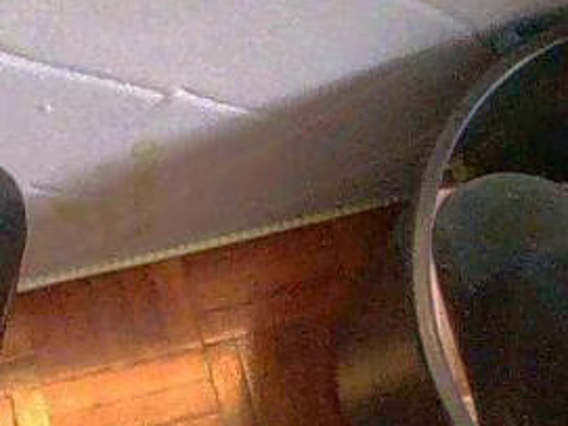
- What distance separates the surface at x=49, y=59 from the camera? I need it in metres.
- 0.304 metres
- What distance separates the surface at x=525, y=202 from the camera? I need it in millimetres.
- 95 millimetres
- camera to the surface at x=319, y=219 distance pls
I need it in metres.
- 0.665 metres
